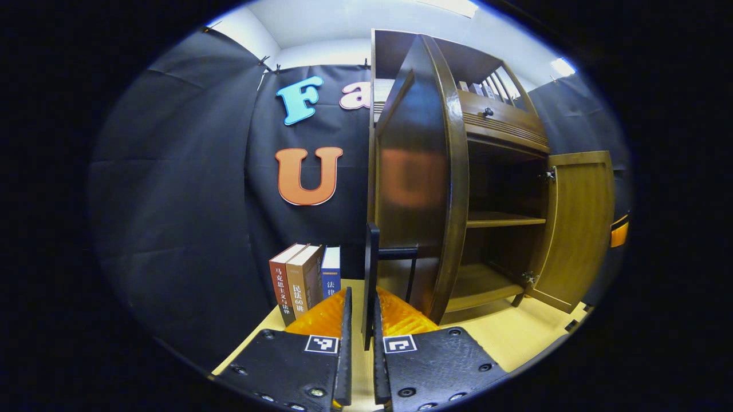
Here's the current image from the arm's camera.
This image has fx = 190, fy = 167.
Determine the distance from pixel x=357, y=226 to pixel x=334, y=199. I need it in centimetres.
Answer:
Roughly 16.2 cm in a straight line.
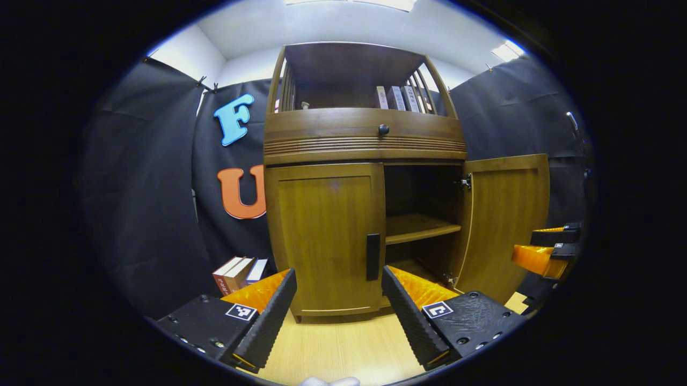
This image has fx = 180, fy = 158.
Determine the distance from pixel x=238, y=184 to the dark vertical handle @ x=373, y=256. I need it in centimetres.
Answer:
Roughly 73.3 cm in a straight line.
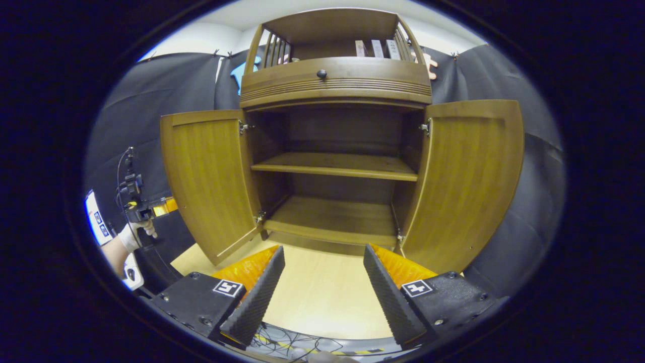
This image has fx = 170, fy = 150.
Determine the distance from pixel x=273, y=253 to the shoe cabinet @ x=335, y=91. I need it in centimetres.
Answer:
Roughly 40.3 cm in a straight line.
